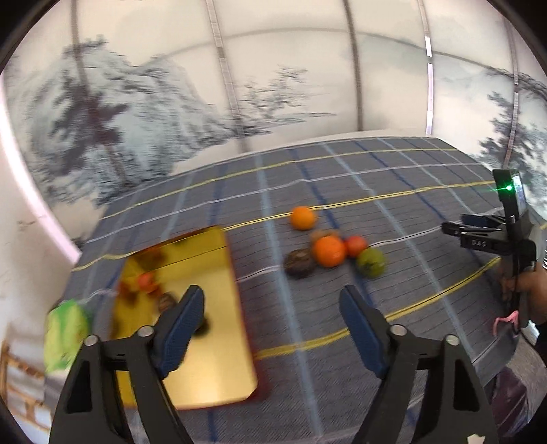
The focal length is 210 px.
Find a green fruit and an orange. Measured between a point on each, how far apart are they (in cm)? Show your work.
Green fruit: pixel (371, 261), depth: about 23.0 cm
Orange: pixel (303, 218), depth: about 31.6 cm
Offset in the image plane: about 9.1 cm
Depth offset = 31.6 - 23.0 = 8.6 cm
Total distance = sqrt(offset in the image plane^2 + depth offset^2) = sqrt(9.1^2 + 8.6^2) = 12.5 cm
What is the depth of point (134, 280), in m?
0.279
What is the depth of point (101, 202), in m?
0.668
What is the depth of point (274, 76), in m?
0.596
